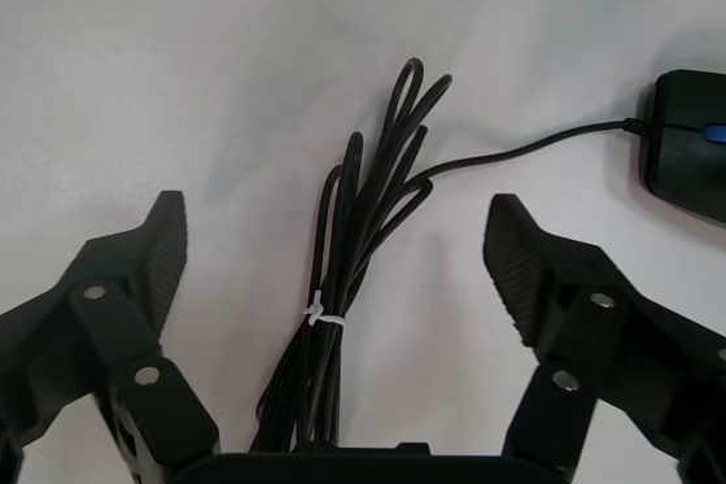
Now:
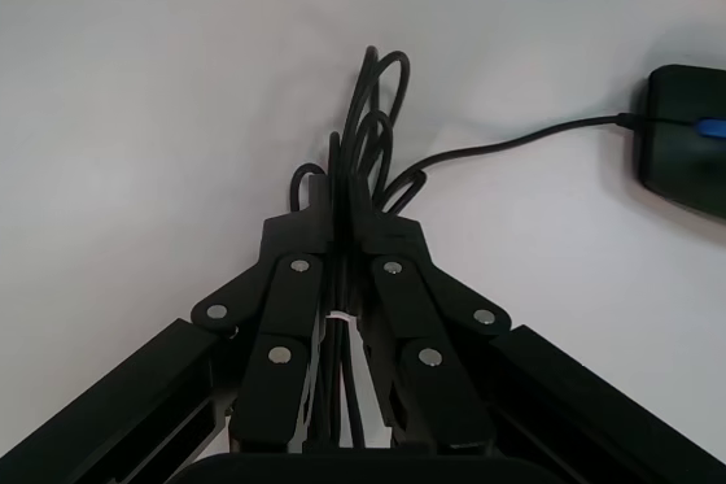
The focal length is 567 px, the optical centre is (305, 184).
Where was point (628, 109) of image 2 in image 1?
[635, 114]
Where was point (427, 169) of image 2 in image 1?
[433, 178]
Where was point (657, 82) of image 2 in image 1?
[665, 87]
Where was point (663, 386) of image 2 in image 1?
hidden
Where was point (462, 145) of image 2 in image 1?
[468, 152]
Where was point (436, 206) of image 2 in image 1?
[442, 213]
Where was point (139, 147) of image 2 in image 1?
[148, 154]
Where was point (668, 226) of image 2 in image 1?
[674, 232]
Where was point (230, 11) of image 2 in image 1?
[237, 18]
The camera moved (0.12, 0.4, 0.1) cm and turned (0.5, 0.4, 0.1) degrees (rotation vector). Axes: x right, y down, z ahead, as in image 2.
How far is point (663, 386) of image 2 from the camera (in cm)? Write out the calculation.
Match in image 1: hidden, so can't triangulate
Depth by eye ~ 20.2 cm
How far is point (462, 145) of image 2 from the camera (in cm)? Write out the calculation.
Match in image 1: (468, 152)
Lens distortion: small
Corrected for the turn = (468, 152) rotated by (-0.5, -0.4, -0.1) degrees = (464, 157)
Disparity in y = 157 - 145 = 12 px
Pixels from centre = 157 - 184 = -27 px
Depth = (focal length * move down - pixels from centre * move ahead) / disparity = (567 * 0.4 - (-27) * 0.1) / 12 = (226.8 - (-2.7)) / 12 = 229.5 / 12 = 19.1 cm
